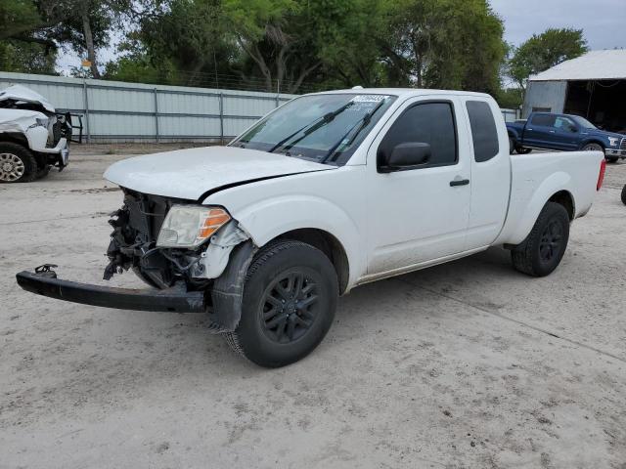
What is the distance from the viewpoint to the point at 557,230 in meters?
5.38

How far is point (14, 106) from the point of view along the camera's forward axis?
995 cm

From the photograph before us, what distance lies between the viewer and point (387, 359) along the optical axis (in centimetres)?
353

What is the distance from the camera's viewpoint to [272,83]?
112 ft

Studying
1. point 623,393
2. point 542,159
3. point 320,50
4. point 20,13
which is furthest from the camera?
point 320,50

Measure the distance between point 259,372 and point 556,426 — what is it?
1704mm

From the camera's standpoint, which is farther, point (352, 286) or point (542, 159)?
point (542, 159)

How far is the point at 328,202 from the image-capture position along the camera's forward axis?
132 inches

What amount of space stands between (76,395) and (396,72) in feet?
127

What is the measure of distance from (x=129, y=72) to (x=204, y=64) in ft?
44.0

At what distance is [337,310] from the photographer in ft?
14.4

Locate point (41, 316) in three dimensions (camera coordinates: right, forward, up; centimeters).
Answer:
(-205, 402, -62)

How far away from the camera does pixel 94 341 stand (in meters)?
3.67

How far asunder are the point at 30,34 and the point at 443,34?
2376 cm

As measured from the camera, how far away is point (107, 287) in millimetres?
2990

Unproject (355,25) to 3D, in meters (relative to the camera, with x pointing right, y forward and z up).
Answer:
(2.76, 34.53, 13.55)

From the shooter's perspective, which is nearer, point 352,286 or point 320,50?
point 352,286

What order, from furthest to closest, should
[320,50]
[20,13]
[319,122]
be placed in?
[320,50], [20,13], [319,122]

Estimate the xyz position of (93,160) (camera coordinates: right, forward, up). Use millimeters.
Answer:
(-6035, 14625, 2030)

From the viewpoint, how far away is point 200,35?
2758 cm

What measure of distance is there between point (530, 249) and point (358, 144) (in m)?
2.50

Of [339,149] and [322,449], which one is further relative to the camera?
[339,149]

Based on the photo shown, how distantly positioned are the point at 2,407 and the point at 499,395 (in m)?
2.77
